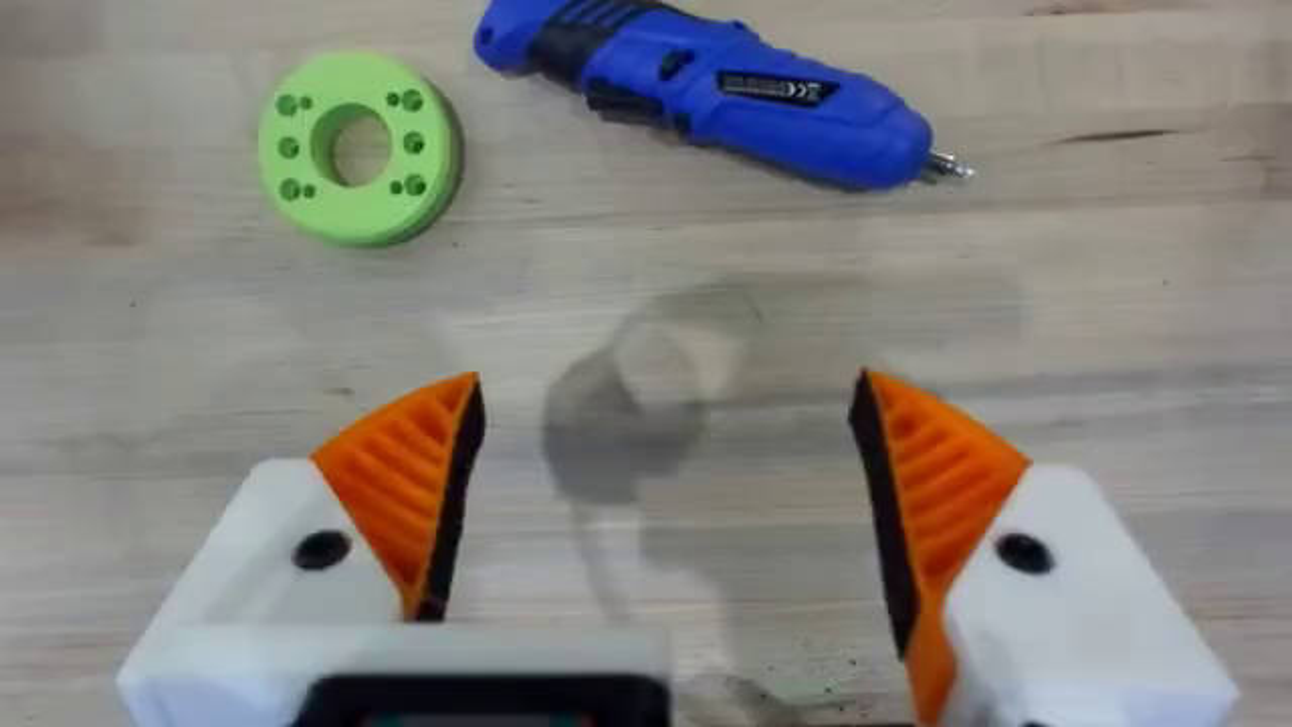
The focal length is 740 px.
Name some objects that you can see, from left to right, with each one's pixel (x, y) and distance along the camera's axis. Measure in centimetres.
green plastic ring: [309, 106]; 34.2 cm
blue electric screwdriver: [642, 61]; 31.7 cm

